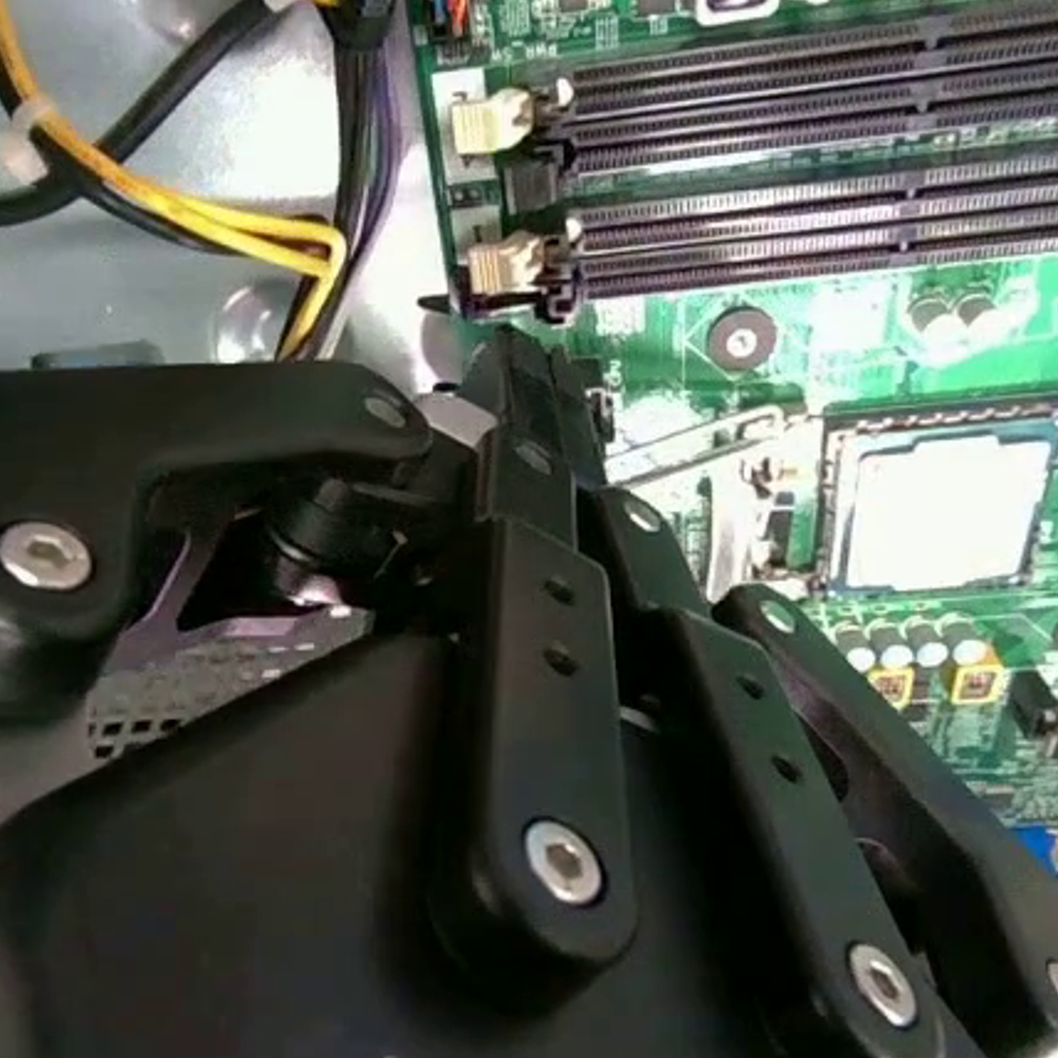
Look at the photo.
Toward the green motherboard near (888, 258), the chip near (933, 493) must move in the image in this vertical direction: up.
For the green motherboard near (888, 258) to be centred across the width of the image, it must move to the left.
